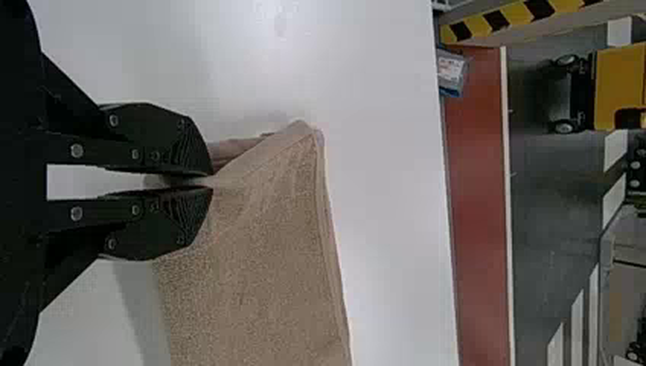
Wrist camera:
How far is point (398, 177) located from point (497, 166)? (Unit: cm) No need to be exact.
Roughly 253cm in a straight line.
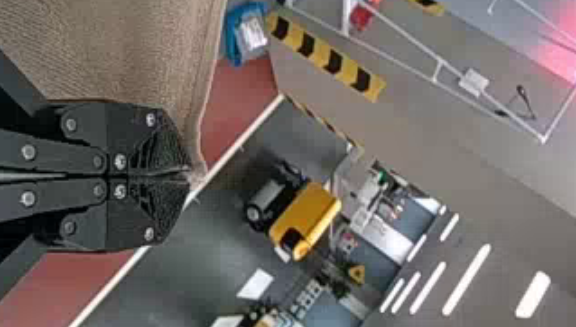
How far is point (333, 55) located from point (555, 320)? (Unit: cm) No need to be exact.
Roughly 264cm in a straight line.
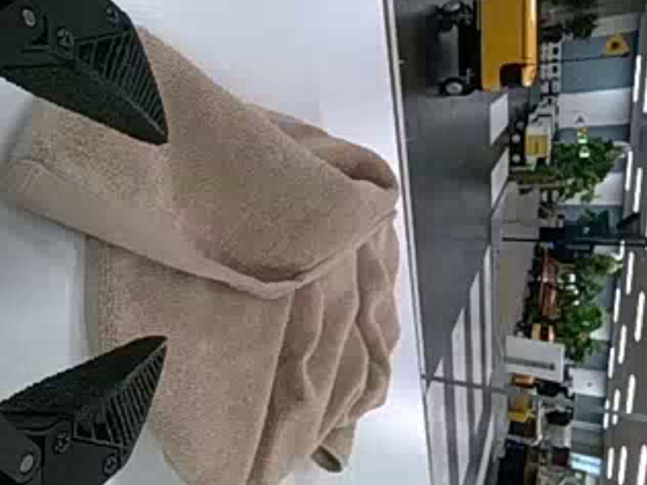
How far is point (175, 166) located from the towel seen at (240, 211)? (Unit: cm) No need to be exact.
Roughly 5cm in a straight line.
